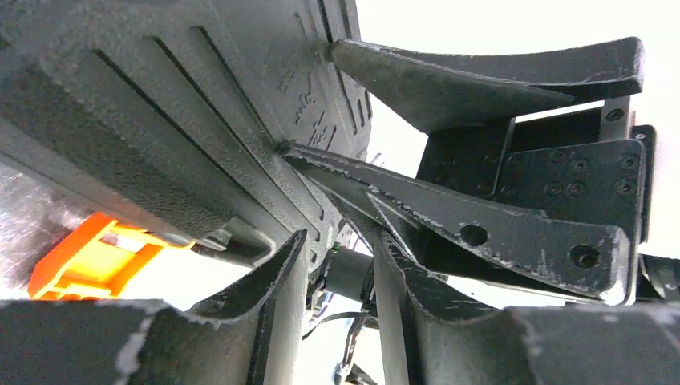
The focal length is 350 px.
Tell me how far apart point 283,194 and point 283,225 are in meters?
0.016

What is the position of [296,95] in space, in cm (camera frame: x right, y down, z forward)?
(-2.0, -4.0, 14.1)

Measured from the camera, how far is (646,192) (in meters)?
0.125

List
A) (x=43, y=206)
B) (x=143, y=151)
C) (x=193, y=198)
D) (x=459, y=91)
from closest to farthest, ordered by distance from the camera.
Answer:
(x=143, y=151) < (x=193, y=198) < (x=43, y=206) < (x=459, y=91)

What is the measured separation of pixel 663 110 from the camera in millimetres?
501

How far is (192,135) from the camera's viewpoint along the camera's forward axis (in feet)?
0.304

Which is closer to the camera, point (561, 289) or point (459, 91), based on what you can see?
point (561, 289)

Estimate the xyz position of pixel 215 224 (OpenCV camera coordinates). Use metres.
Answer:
(-0.043, 0.010, 0.114)

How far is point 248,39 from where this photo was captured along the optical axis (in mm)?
104

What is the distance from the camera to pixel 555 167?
0.140m

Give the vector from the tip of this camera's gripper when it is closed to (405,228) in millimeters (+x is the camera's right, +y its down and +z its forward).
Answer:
(28, -3, 2)

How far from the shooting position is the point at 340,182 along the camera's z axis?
141 mm

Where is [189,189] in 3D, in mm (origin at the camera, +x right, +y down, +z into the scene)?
(-44, -1, 98)

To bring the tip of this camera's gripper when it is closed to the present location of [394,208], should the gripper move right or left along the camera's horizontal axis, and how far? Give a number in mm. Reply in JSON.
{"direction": "right", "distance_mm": 22}

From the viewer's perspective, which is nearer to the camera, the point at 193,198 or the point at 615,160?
the point at 193,198

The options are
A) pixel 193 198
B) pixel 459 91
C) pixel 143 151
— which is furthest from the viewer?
pixel 459 91

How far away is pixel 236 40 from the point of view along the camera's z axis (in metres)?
0.099

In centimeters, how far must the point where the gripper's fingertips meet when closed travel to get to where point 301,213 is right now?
3.4

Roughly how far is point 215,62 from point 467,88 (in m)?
0.105

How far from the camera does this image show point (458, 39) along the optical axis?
554mm

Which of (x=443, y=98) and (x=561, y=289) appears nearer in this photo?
(x=561, y=289)

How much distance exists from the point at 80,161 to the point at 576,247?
13.6 cm

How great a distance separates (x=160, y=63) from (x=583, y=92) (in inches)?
5.74

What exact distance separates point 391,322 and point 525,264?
0.057 metres

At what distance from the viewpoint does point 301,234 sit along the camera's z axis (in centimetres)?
13.2

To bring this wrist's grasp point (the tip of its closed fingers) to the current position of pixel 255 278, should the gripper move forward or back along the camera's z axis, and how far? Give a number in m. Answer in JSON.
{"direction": "back", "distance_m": 0.058}

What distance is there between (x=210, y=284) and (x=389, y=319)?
18.2 centimetres
